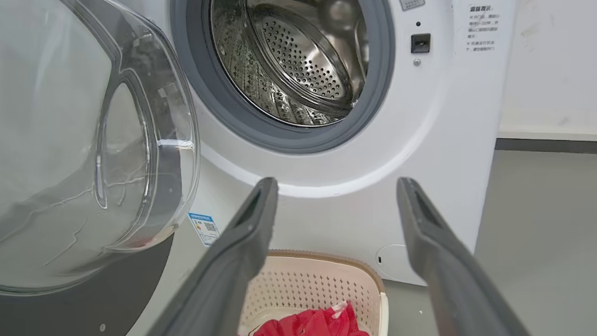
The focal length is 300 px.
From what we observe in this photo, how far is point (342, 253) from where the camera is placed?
23.61 inches

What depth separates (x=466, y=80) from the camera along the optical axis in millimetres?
338

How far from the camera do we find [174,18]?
47.5 cm

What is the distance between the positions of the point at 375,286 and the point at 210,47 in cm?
48.6

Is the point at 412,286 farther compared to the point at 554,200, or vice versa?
the point at 554,200

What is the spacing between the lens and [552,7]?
2.266 ft

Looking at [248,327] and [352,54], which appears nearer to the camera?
[248,327]

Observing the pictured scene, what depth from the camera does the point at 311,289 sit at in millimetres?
580

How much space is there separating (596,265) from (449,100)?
1.791ft

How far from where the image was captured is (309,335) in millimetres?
485

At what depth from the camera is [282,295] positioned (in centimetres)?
60.3

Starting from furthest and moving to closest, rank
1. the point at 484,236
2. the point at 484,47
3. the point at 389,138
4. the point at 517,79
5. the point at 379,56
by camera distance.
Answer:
1. the point at 517,79
2. the point at 484,236
3. the point at 389,138
4. the point at 379,56
5. the point at 484,47

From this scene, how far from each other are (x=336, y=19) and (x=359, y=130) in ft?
1.38

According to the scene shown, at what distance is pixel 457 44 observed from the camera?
0.32m

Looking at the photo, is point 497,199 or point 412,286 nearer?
point 412,286

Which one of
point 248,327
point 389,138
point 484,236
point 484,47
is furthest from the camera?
point 484,236

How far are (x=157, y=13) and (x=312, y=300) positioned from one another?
559 millimetres

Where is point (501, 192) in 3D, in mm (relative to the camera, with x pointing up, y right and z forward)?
(-67, 556, 778)

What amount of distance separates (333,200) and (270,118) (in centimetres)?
20.4

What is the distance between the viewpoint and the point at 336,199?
0.52 m

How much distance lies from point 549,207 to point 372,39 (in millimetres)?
684

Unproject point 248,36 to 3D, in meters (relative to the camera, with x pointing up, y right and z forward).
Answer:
(0.353, -0.132, 0.833)

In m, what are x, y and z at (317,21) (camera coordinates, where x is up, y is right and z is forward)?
(0.367, 0.048, 0.757)
